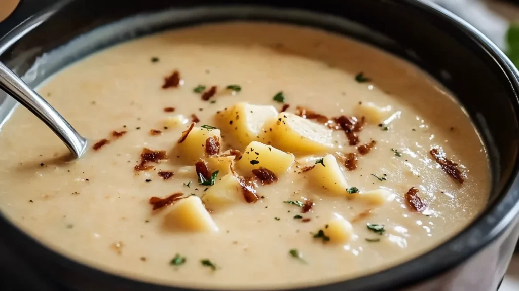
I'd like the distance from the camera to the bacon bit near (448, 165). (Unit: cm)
Estimated at 29.4cm.
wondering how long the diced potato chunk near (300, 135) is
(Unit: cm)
I'd say 2.4cm.
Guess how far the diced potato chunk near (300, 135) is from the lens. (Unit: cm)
29.3cm, roughly.
